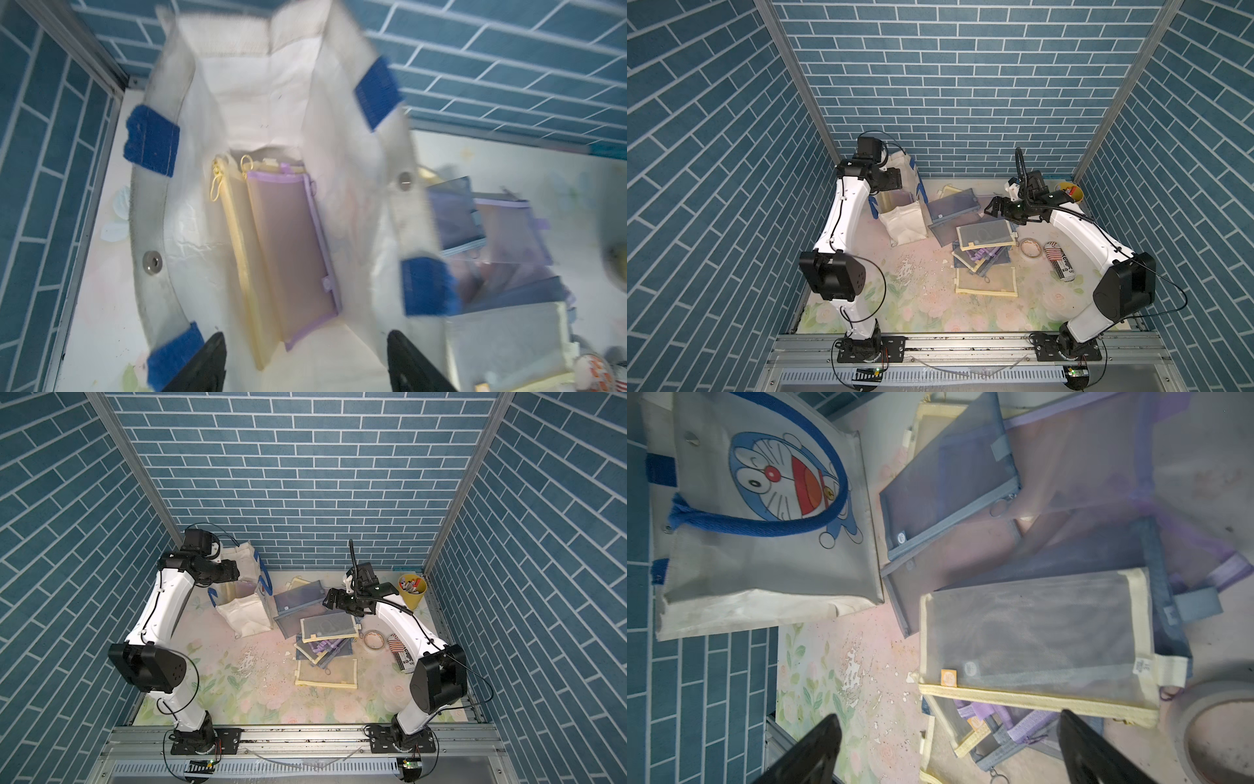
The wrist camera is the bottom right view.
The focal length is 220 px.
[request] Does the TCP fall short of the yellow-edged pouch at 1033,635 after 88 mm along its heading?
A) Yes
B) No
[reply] A)
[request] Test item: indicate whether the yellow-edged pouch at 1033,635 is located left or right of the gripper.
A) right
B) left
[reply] A)
